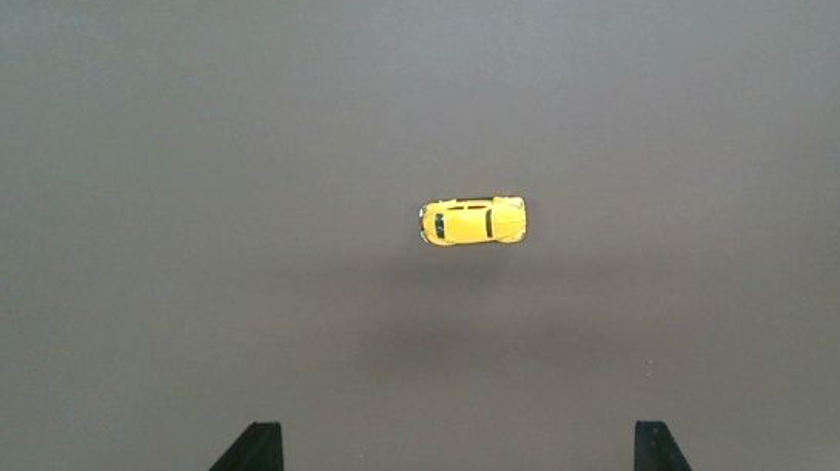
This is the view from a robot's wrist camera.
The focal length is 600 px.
To be level with the yellow beetle car, the gripper must still advance 43.5 centimeters.
The off-center distance of the yellow beetle car from the gripper centerline is 3.7 centimeters left.
In the tool frame, the up-or-down offset from the tool line to the yellow beetle car is 0.7 centimeters up.
